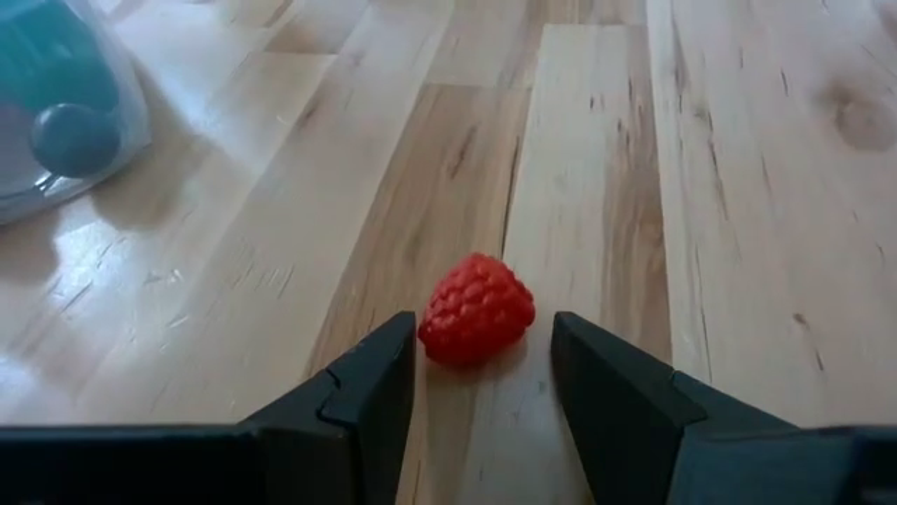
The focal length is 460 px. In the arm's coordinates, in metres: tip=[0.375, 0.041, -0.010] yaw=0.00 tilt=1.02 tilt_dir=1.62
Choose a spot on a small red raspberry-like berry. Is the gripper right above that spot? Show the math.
Small red raspberry-like berry: pixel (477, 309)
Where the gripper would land: (493, 336)
Gap right in the picture ≈ -0.003 m
Gap up in the picture ≈ 0.002 m
Picture right, in the arm's axes = (cos(yaw), sin(yaw)) = (cos(0.00), sin(0.00)) = (1.000, 0.000)
Picture up, in the arm's axes = (-sin(yaw), cos(yaw)) = (0.000, 1.000)
Move = gap right × picture right + gap up × picture up = -0.003 × (1.000, 0.000) + 0.002 × (0.000, 1.000) = (-0.003, 0.002) m
Target = tip + move = (0.375, 0.041) + (-0.003, 0.002) = (0.372, 0.043) m
Distance to move = √((-0.003)² + 0.002²) = 0.004 m
Lined up (within 0.02 m)? 0.004 < 0.02, so yes
